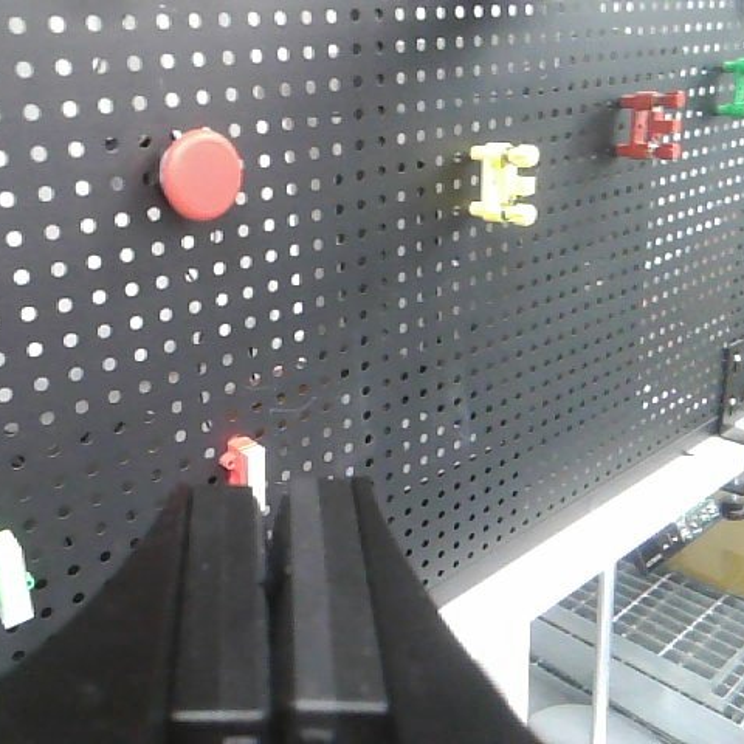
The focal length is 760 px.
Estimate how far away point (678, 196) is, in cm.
60.7
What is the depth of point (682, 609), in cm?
142.3
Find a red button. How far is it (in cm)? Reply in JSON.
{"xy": [202, 163], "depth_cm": 32.2}
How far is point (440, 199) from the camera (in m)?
0.446
